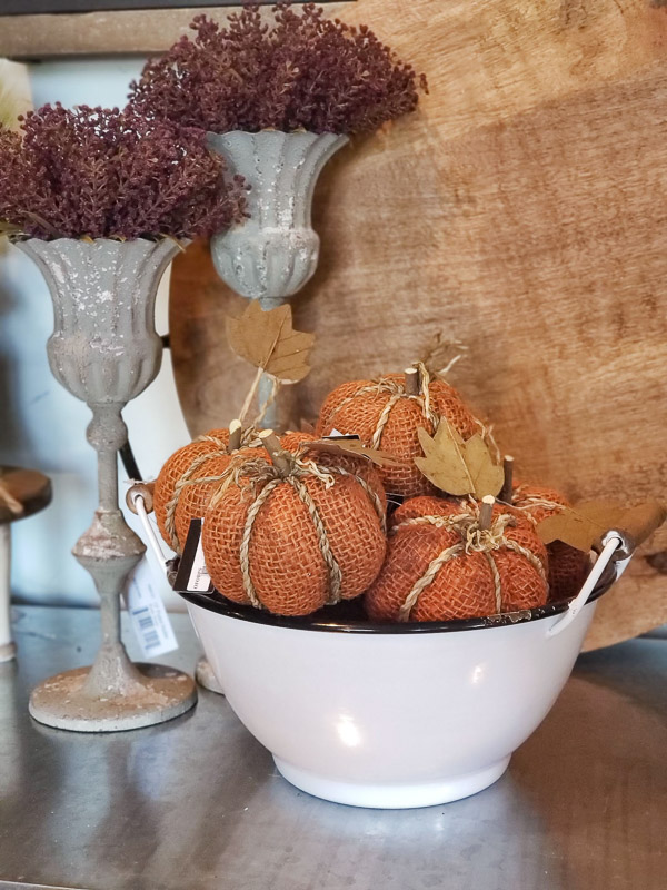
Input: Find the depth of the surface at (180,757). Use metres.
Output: 1.16
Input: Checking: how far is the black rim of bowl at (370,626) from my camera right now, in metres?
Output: 0.98
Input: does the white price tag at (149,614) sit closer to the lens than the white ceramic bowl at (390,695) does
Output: no
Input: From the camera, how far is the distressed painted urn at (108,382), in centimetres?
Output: 117
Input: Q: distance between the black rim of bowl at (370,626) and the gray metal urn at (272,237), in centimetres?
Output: 37
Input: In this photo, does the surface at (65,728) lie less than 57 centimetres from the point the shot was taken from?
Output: no
